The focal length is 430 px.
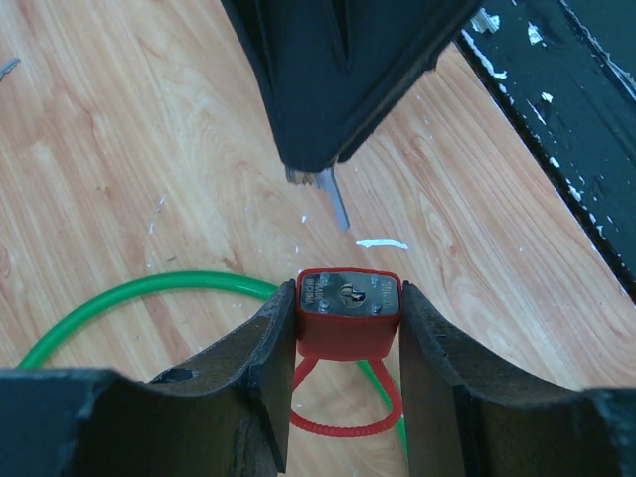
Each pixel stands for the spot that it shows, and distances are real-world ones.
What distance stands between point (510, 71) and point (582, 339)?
17.5 cm

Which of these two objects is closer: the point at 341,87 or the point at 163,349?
the point at 341,87

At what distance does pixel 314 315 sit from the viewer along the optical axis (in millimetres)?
129

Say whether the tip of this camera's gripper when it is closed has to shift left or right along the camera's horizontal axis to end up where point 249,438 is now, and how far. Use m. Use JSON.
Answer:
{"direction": "left", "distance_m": 0.022}

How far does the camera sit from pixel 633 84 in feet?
0.811

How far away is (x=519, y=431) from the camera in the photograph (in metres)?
0.045

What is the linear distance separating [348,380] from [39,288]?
233mm

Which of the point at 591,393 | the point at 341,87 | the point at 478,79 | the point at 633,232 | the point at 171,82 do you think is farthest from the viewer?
the point at 171,82

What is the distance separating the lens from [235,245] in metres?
0.297

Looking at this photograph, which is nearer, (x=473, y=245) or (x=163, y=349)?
(x=473, y=245)

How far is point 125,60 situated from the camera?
0.333 metres

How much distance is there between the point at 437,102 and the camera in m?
0.278

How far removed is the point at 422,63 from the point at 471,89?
214mm

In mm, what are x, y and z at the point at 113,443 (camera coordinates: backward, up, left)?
(-36, -17, 17)

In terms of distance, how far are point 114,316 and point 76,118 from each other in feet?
0.498

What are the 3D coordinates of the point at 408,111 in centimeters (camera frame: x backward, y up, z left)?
(-28.1, 8.4, -6.0)

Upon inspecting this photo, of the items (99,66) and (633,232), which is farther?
(99,66)

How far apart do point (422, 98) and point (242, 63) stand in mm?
131

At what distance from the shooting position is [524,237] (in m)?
0.256

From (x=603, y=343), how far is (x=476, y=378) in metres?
0.222

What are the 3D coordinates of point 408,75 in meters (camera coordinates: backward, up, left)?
(-0.087, 0.034, -0.019)

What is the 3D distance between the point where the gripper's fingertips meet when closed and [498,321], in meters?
0.148

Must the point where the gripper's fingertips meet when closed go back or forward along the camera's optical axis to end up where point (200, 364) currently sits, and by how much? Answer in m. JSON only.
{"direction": "back", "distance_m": 0.066}

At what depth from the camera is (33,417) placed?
3.4 centimetres

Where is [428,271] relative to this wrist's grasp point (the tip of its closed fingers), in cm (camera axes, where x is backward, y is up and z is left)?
(-11.8, -0.2, -5.8)

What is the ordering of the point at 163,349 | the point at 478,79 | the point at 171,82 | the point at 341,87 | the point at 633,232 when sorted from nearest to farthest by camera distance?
the point at 341,87, the point at 633,232, the point at 478,79, the point at 163,349, the point at 171,82

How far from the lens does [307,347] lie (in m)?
0.141
